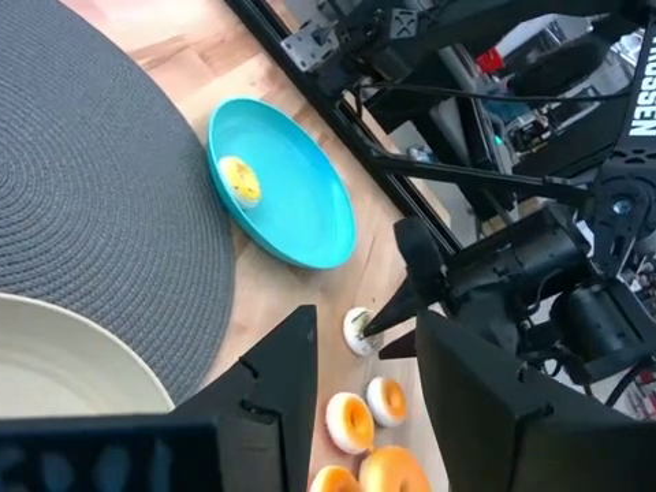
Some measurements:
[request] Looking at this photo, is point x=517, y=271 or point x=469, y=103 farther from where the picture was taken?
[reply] Point x=469, y=103.
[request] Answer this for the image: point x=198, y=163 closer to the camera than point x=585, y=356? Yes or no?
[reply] No.
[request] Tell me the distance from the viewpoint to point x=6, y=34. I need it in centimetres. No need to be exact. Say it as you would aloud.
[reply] Thirty-one centimetres.
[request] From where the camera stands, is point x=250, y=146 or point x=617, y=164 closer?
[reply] Point x=617, y=164.
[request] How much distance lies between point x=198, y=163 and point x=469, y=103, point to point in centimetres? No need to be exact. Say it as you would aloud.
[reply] Seventy-nine centimetres.
